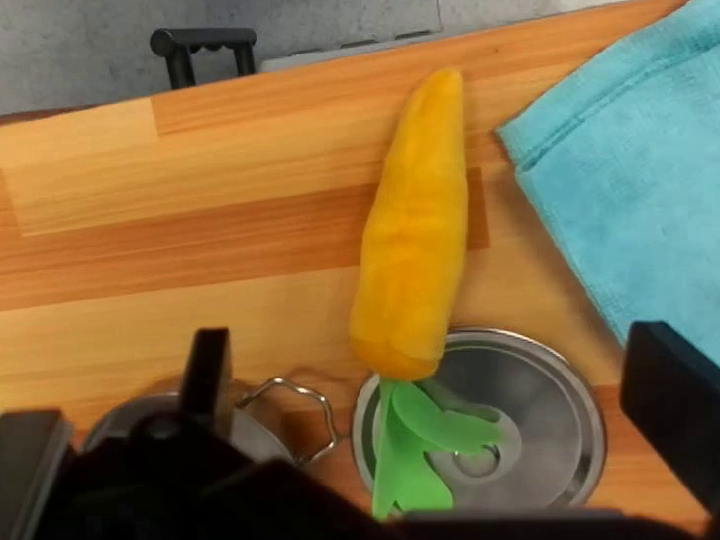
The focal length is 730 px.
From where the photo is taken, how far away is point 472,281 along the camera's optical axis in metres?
0.282

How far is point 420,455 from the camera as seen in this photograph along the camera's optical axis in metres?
0.296

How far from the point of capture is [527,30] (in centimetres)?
25.4

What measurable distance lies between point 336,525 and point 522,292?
0.206m

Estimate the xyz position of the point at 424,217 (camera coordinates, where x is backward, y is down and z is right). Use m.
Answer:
(-0.254, -0.018, 0.022)

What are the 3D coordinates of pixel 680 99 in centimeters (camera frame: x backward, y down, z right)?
(-24.6, -5.6, 10.4)

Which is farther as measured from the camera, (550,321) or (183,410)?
(550,321)

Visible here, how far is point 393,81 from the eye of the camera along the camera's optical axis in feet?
0.865

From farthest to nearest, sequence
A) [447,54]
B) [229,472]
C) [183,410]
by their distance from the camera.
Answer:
[447,54]
[183,410]
[229,472]

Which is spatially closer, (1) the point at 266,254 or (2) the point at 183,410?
(2) the point at 183,410

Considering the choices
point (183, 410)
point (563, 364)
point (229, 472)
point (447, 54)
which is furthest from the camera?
point (563, 364)

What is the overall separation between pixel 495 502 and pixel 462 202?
5.03 inches

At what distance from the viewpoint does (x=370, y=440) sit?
0.301m

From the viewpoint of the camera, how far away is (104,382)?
31.2 cm

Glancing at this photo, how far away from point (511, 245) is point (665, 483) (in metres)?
0.115

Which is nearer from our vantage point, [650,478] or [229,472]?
[229,472]

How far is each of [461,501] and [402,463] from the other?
0.031m

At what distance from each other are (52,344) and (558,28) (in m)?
0.238

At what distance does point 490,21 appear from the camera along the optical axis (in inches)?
30.93

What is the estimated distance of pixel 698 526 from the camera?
300 mm

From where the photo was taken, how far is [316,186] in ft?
0.910

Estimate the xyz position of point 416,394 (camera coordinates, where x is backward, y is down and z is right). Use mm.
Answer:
(-289, 49, 22)
